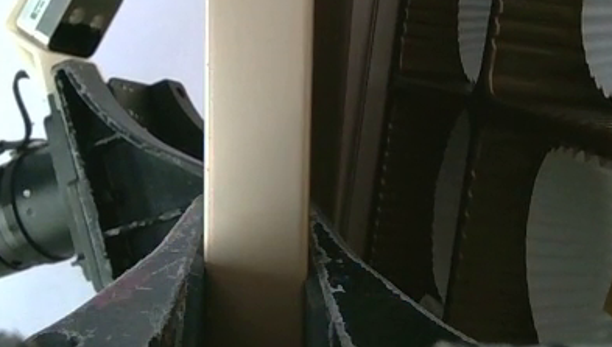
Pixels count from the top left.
Camera-to-point at column 439, row 159 range? Measure in cm.
27.6
Are the camera and the point at column 310, row 28 less than 7 cm apart? Yes or no?
no
what depth is the point at column 390, row 8 at
Measure in cm.
26.6
If I'm looking through this camera, how far away is the point at column 89, row 245? Measure in cm.
27.9
Looking at this photo, what's the depth of the point at column 380, row 296? Measure in cm.
9.2
Tell me the distance from the viewpoint to the point at column 173, row 310. Measure in cm.
8.6
depth of the point at column 589, row 27
Measure in cm.
17.4
How much is the distance from the point at column 439, row 159 to the point at column 173, row 310? Measure in cm.
20.4
